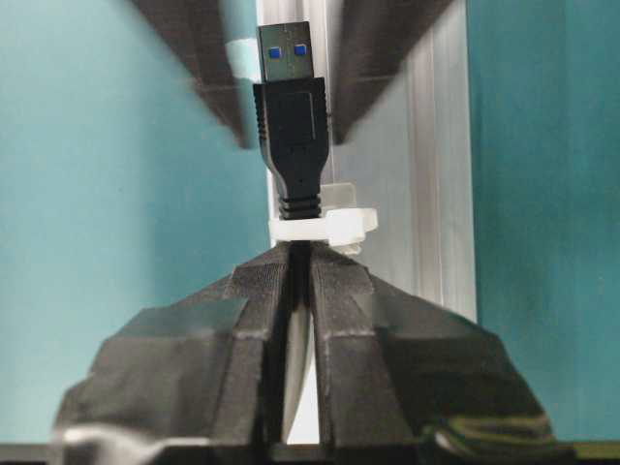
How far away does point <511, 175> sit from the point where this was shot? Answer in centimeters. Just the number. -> 20.7
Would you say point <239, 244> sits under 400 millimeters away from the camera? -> Yep
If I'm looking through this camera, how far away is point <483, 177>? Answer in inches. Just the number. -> 8.2
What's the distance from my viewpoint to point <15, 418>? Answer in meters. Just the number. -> 0.206
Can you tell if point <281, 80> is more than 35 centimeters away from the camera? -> Nope
